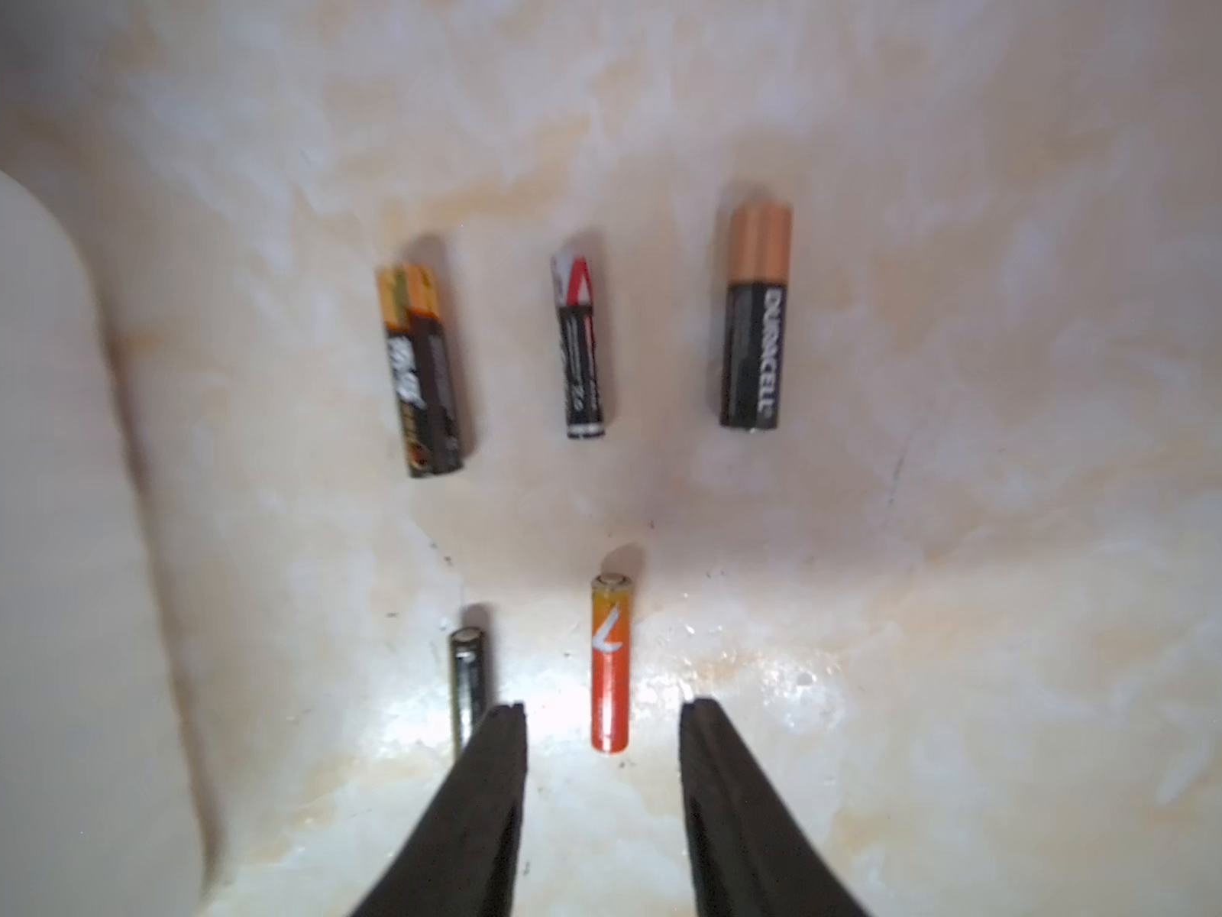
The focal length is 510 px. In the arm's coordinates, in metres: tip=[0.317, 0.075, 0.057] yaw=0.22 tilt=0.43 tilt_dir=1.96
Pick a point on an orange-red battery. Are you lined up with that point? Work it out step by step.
Orange-red battery: at (609, 669)
Spot straight below the gripper: (611, 654)
Error right in the image ≈ 0.000 m
Error up in the image ≈ -0.004 m
Image right, in the arm's axes = (cos(yaw), sin(yaw)) = (cos(0.22), sin(0.22)) = (0.976, 0.218)
Image up, in the arm's axes = (-sin(yaw), cos(yaw)) = (-0.218, 0.976)
Move = error right × image right + error up × image up = 0.000 × (0.976, 0.218) + (-0.004) × (-0.218, 0.976) = (0.001, -0.004) m
Target = tip + move = (0.317, 0.075) + (0.001, -0.004) = (0.318, 0.071) m
Distance to move = √(0.001² + (-0.004)²) = 0.004 m
Lined up (within 0.02 m)? 0.004 < 0.02, so yes
